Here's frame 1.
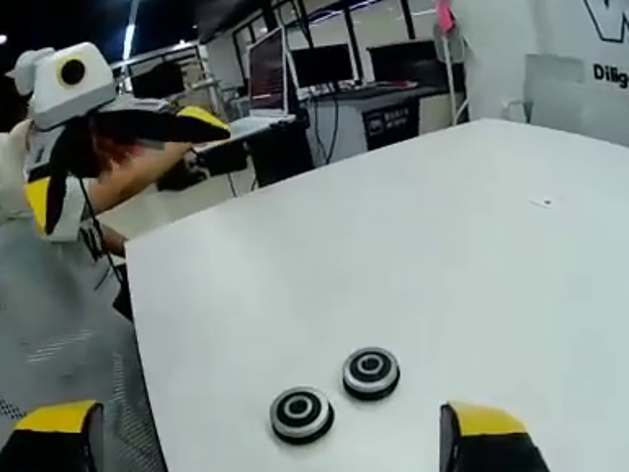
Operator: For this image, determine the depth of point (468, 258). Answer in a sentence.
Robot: Point (468, 258) appears at a camera distance of 14.7 inches.
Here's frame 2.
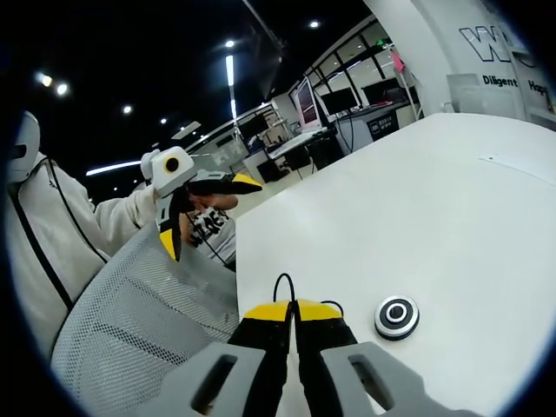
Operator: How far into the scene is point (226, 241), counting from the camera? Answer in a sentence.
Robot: Along the camera's viewing axis, point (226, 241) is 30.3 inches out.
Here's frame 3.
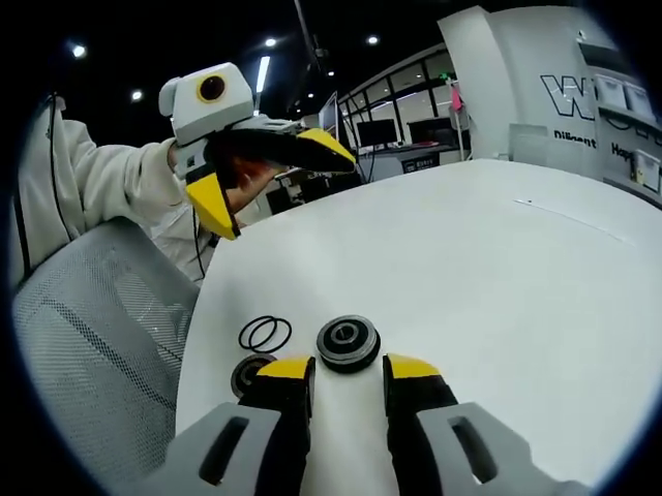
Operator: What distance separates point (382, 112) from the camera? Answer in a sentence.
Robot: In this image, the depth of point (382, 112) is roughly 151.7 inches.
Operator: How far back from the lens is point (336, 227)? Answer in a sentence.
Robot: The distance between the camera and point (336, 227) comes out to 15.0 inches.
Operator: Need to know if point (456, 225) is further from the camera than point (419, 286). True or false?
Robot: True.
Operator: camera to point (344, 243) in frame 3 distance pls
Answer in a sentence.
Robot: From the lens, point (344, 243) in frame 3 is about 12.5 inches away.
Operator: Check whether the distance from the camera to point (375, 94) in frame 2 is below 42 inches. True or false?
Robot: False.
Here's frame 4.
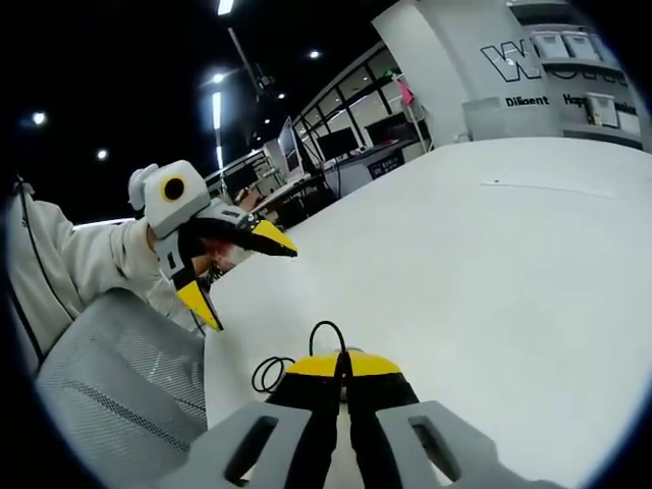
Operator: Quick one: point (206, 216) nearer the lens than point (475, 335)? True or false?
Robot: False.
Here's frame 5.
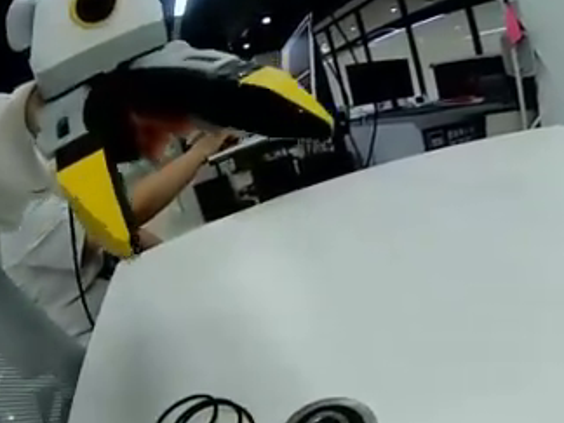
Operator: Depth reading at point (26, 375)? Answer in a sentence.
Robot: The distance between the lens and point (26, 375) is 9.2 inches.
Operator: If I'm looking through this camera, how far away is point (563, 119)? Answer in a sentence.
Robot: The camera sees point (563, 119) at a depth of 73.8 inches.
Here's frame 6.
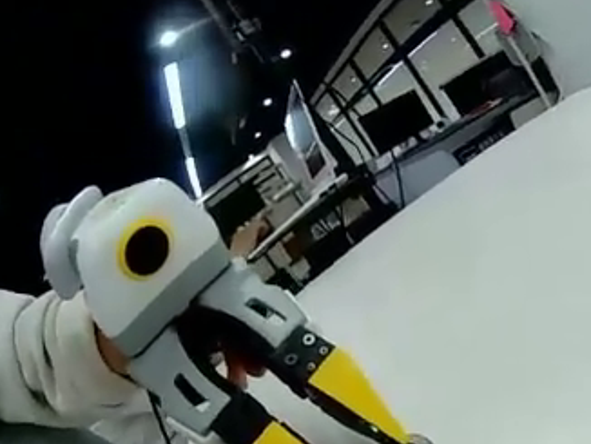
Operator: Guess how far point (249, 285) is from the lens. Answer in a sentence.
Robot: The depth of point (249, 285) is 7.6 inches.
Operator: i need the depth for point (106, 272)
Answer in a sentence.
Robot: Measured from the camera, point (106, 272) is 6.1 inches away.
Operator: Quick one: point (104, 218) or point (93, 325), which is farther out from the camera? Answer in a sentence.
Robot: Of point (93, 325) and point (104, 218), the more distant from the viewpoint is point (93, 325).
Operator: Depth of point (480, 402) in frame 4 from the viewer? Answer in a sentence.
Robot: In camera coordinates, point (480, 402) in frame 4 has a depth of 3.3 inches.
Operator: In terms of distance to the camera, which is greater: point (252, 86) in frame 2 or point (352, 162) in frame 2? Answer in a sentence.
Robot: Out of point (252, 86) in frame 2 and point (352, 162) in frame 2, the one further from the camera is point (252, 86) in frame 2.
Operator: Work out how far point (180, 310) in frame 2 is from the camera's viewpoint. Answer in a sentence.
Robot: From the look of it, point (180, 310) in frame 2 is 7.8 inches from the camera.
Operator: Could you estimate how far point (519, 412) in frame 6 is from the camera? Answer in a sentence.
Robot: Looking through the camera, point (519, 412) in frame 6 is about 4.6 inches away.
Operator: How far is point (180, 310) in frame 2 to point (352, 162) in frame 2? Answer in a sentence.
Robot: In the real scene, point (180, 310) in frame 2 and point (352, 162) in frame 2 are separated by 22.8 inches, point to point.
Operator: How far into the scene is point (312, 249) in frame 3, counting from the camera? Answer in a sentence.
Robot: The depth of point (312, 249) in frame 3 is 12.7 inches.
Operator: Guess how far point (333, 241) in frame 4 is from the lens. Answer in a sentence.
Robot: The depth of point (333, 241) in frame 4 is 16.1 inches.
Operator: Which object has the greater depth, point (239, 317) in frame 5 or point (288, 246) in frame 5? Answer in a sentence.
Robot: Comparing how far point (239, 317) in frame 5 and point (288, 246) in frame 5 are from the camera, the farther is point (288, 246) in frame 5.
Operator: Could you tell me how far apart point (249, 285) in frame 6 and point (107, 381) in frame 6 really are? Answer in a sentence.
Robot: In the real scene, point (249, 285) in frame 6 and point (107, 381) in frame 6 are separated by 4.9 inches, point to point.
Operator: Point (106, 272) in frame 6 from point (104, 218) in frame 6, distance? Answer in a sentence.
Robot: The distance of point (106, 272) in frame 6 from point (104, 218) in frame 6 is about 1.0 inches.
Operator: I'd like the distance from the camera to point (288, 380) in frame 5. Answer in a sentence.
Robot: From the look of it, point (288, 380) in frame 5 is 7.5 inches from the camera.
